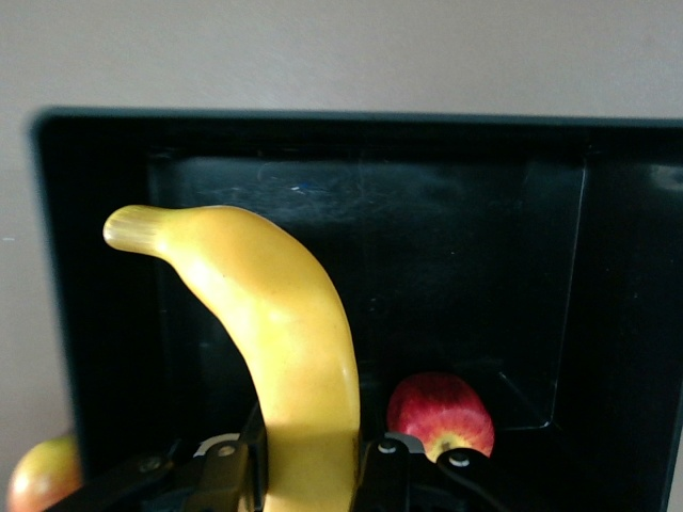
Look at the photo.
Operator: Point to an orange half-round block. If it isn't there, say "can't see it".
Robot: can't see it
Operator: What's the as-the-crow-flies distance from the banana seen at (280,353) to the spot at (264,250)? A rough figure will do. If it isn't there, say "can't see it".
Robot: About 3 centimetres.
